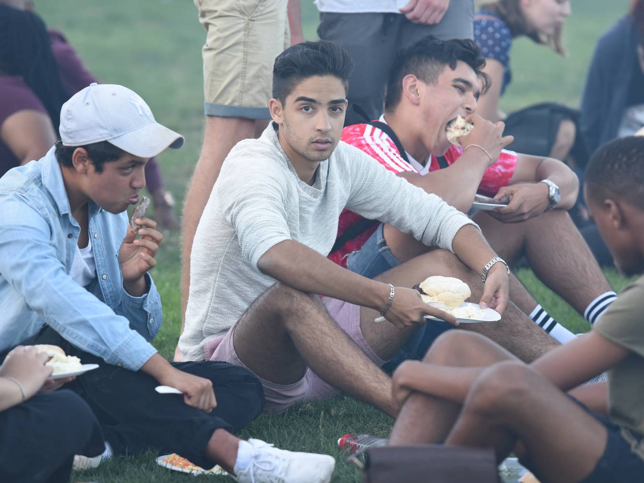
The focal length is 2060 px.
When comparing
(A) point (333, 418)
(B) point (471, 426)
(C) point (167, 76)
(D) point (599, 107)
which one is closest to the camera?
(B) point (471, 426)

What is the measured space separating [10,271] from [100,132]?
30.7 inches

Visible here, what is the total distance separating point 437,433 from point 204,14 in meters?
5.32

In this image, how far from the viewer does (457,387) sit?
6088mm

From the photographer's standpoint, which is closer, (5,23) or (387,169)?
(387,169)

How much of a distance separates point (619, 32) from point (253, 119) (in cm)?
614

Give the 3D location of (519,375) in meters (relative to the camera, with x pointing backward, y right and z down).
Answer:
(-5.77, 0.55, 0.38)

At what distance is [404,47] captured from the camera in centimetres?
1180

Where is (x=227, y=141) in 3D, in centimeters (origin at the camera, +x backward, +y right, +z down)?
(-1107, -51, -54)

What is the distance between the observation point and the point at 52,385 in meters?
7.06

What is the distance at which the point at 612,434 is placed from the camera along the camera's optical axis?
599 cm

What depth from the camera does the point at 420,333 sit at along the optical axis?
9592 mm

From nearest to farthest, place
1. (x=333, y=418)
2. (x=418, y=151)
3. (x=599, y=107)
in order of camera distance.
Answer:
(x=333, y=418)
(x=418, y=151)
(x=599, y=107)

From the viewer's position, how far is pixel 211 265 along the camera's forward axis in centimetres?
882

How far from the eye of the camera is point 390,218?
31.4 ft

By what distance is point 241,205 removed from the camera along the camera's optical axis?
8.34 m

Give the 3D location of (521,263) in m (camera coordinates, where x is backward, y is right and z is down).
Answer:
(-14.58, 1.42, 0.16)

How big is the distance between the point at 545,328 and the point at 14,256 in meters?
3.40

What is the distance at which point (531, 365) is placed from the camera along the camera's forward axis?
6.02 metres

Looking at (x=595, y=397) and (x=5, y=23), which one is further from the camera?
(x=5, y=23)

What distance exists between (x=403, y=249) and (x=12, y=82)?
11.3 feet

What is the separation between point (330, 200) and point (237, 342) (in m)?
0.89
